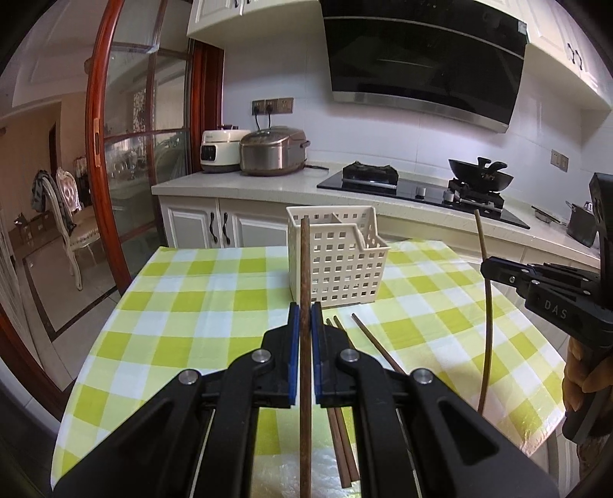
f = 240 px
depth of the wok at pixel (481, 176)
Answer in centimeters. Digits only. 65.0
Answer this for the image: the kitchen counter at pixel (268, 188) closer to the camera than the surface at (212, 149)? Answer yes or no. yes
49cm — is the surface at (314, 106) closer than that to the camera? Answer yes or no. no
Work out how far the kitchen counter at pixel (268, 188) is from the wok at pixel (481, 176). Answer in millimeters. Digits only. 764
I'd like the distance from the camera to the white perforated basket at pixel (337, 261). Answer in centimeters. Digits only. 33.2
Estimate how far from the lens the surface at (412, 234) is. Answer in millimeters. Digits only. 658
